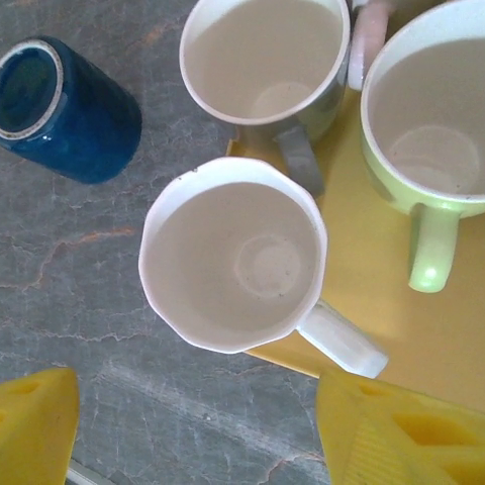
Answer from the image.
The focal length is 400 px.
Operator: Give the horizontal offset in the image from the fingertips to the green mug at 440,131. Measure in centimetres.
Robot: right by 14.6cm
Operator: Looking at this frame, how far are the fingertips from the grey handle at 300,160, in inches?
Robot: roughly 5.2in
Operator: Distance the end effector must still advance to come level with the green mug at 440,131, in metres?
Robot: roughly 0.172m
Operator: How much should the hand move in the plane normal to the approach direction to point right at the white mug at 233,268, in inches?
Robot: right by 1.0in, down by 2.4in
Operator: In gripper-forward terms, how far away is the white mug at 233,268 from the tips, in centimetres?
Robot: roughly 16.3cm
